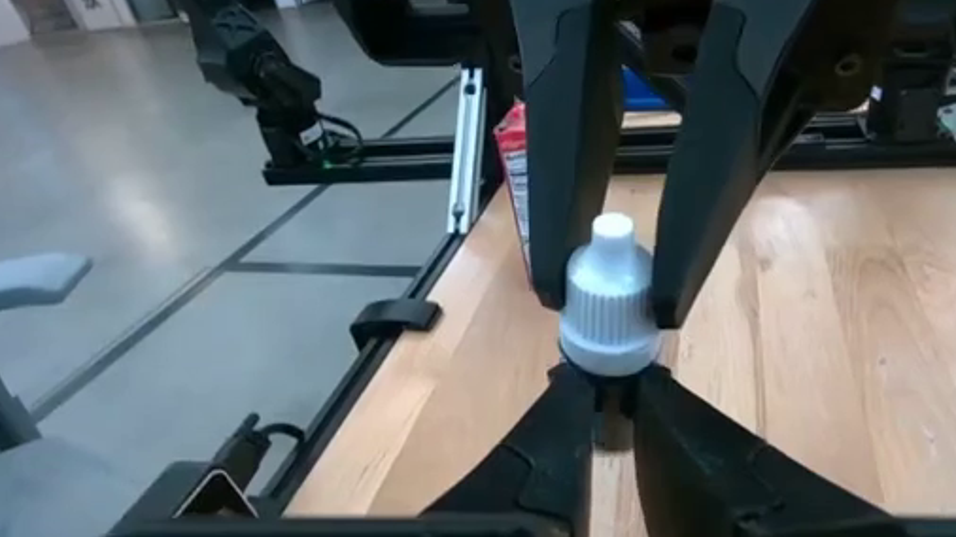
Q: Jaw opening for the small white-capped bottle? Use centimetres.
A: 1.3cm
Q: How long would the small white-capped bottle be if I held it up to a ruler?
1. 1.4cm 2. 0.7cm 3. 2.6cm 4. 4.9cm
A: 3. 2.6cm
